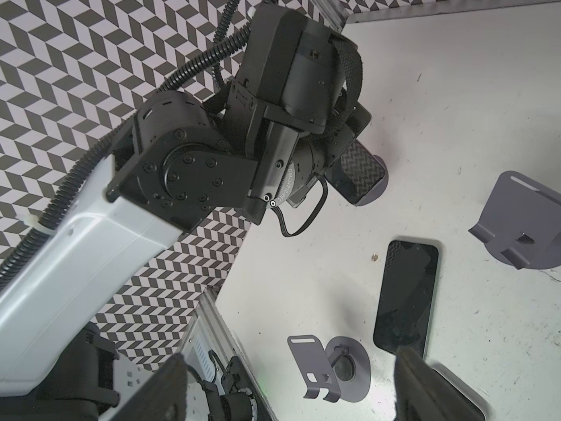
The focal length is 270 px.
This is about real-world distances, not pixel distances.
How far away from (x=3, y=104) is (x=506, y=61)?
2.362 feet

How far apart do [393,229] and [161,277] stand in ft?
1.819

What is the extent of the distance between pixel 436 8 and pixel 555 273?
1.392 feet

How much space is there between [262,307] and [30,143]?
49.3 centimetres

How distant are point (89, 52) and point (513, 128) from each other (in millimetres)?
624

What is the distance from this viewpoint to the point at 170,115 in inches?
6.65

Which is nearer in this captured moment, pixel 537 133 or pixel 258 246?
pixel 537 133

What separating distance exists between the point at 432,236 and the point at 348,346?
20.0cm

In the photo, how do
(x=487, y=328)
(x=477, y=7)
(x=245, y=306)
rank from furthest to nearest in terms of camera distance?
(x=245, y=306), (x=477, y=7), (x=487, y=328)

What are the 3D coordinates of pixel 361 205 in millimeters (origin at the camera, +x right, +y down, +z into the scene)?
(139, -8, 458)

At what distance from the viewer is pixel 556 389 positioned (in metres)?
0.253

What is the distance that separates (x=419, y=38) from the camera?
465 mm

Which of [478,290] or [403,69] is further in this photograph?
[403,69]

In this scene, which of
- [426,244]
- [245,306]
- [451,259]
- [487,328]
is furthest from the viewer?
[245,306]

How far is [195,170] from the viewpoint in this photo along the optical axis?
0.549ft

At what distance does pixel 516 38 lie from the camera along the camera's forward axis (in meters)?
0.360

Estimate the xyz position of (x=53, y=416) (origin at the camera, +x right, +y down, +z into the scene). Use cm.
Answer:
(-18.4, 15.6, 21.2)

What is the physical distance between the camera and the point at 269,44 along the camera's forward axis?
165 millimetres

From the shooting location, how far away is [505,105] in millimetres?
349

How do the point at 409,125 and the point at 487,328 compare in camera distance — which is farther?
the point at 409,125

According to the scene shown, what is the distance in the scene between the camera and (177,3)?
0.478m

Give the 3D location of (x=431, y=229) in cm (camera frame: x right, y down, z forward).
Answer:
(21.1, 2.5, 37.4)

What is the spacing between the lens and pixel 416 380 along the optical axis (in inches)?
2.94
